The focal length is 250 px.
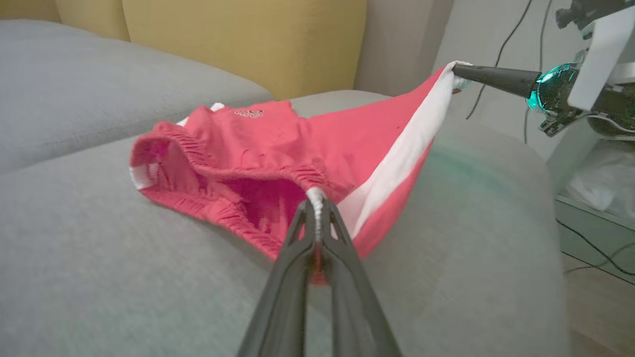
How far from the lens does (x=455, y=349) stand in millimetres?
136

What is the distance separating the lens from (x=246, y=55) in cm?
75.7

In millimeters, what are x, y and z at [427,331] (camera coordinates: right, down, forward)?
(66, 92, 141)

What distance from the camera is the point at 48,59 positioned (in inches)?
27.80

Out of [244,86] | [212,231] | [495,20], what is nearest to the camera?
[212,231]

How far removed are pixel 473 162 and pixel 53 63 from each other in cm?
106.4

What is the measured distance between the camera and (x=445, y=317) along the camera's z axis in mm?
151

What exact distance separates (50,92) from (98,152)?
40.2 cm

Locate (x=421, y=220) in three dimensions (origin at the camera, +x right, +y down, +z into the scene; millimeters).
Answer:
(95, 38, 222)

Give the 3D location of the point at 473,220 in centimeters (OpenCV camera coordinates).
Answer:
(15.4, 4.1, 23.9)

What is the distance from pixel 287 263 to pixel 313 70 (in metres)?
0.700

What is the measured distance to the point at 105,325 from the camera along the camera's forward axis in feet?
0.382

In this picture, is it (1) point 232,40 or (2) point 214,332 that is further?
(1) point 232,40

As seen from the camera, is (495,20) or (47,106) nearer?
(47,106)

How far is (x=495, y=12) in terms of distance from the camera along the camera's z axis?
798 millimetres

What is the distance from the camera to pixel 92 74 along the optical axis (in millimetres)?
591

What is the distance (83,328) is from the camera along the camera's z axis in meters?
0.114

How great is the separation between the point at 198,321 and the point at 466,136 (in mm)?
491

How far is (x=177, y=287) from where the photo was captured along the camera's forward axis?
0.139 meters

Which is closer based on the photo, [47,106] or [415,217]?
[415,217]

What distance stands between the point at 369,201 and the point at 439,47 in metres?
0.991

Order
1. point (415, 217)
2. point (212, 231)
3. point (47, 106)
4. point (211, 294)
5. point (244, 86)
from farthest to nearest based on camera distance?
1. point (244, 86)
2. point (47, 106)
3. point (415, 217)
4. point (212, 231)
5. point (211, 294)

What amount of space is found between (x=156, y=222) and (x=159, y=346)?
9.2 cm
